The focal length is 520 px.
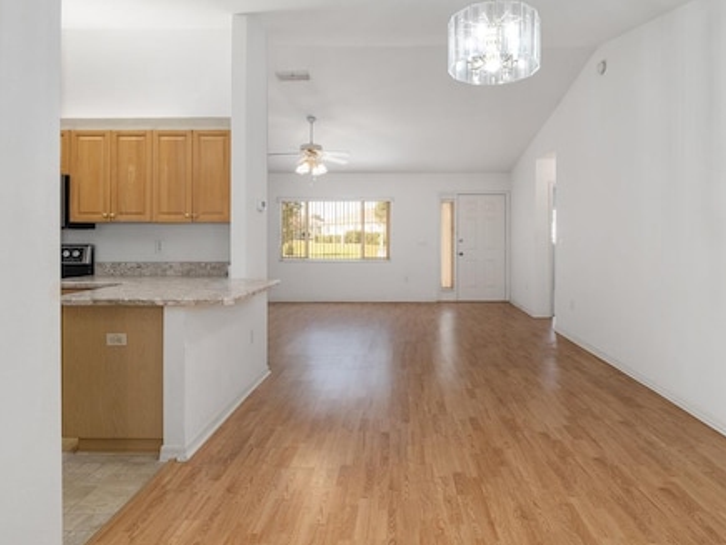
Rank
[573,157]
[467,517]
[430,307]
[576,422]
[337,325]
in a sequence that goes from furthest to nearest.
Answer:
[430,307] → [337,325] → [573,157] → [576,422] → [467,517]

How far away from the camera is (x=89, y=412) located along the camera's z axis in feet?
10.1

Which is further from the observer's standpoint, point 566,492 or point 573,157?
point 573,157

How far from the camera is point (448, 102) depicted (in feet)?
21.3

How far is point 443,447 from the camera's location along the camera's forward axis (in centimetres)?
300

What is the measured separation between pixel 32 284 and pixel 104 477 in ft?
4.81

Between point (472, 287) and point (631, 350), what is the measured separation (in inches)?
198

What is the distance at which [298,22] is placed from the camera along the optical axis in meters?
4.14

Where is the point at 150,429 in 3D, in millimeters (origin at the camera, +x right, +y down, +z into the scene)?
(-1161, 856, 3019)

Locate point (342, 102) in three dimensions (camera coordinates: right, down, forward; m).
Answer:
(-0.25, -2.14, 6.51)

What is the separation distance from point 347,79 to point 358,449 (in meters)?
4.31

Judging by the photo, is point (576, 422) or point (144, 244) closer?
point (576, 422)

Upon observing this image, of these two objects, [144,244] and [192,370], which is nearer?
[192,370]

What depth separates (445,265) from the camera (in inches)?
409

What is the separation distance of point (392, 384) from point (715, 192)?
269 centimetres

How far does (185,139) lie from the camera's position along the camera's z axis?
14.4 feet

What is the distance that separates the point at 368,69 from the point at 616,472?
4631mm

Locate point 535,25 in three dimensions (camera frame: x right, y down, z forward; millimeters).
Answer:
(903, -1289, 2621)

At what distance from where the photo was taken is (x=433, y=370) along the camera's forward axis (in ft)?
15.5

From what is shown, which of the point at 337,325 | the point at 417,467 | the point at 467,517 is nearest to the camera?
the point at 467,517

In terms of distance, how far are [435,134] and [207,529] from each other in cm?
632

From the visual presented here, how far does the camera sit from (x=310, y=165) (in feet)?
21.1

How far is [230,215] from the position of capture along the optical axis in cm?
425
